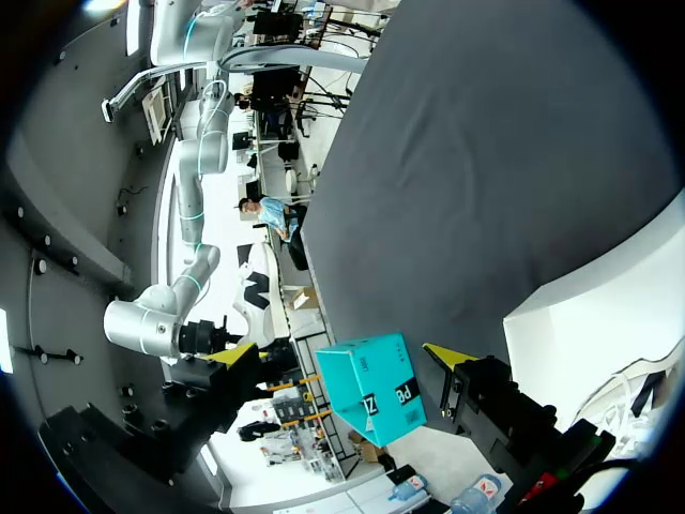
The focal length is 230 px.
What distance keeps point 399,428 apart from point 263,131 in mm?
4877

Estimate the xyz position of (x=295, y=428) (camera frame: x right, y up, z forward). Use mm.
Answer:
(-637, -2373, 2543)

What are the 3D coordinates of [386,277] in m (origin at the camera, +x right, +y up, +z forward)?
(0.123, -0.041, 0.595)

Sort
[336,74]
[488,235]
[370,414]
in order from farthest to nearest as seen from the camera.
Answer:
1. [336,74]
2. [370,414]
3. [488,235]

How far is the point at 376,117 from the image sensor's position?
0.493m

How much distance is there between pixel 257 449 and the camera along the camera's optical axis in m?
2.366

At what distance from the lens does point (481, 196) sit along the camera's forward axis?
0.300 meters

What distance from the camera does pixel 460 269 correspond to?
367 mm

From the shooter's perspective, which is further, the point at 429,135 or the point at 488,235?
the point at 429,135

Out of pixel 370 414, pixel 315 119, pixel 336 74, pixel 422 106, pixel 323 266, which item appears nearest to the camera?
pixel 422 106

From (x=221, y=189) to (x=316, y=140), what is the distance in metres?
2.059

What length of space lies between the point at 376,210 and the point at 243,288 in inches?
15.31

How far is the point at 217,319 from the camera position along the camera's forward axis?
9.509ft

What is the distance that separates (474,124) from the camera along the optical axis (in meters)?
0.268

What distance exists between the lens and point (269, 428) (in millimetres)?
1963

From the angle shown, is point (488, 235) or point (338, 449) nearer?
point (488, 235)

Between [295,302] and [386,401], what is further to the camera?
[295,302]

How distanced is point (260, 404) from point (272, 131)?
427.2 centimetres

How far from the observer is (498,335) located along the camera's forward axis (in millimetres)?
299

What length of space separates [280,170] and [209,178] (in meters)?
1.449

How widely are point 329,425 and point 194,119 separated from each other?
6.818 meters

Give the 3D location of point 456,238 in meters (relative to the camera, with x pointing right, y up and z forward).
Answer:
(0.207, 0.043, 0.366)

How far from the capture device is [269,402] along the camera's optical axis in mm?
2720
